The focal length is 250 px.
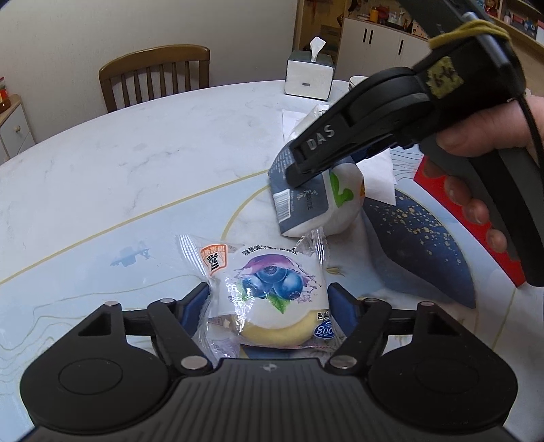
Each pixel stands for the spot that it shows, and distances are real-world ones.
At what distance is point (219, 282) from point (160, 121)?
0.325 meters

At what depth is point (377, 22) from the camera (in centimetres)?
168.5

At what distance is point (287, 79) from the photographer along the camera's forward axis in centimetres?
42.5

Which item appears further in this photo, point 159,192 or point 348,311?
point 159,192

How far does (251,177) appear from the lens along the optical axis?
0.264 metres

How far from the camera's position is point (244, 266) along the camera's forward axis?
127 mm

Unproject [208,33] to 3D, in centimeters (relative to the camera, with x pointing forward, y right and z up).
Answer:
(84.3, -26.0, 83.0)

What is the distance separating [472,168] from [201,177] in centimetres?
24.0

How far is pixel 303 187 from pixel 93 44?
1045mm

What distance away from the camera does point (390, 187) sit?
0.902 ft

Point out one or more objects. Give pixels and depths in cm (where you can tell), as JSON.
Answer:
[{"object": "clear-wrapped blueberry cake packet", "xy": [272, 289]}, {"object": "marble table", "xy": [136, 177], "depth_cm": 25.4}]

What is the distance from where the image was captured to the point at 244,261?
12.8 centimetres

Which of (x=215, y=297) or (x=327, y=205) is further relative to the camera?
(x=327, y=205)

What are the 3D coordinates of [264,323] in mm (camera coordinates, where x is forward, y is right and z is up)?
(114, -2, -46)

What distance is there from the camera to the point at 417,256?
0.211m

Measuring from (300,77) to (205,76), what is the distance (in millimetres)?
648

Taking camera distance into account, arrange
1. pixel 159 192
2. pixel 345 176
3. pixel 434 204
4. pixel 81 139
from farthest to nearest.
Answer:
pixel 81 139, pixel 434 204, pixel 159 192, pixel 345 176

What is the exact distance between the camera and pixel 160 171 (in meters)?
0.262
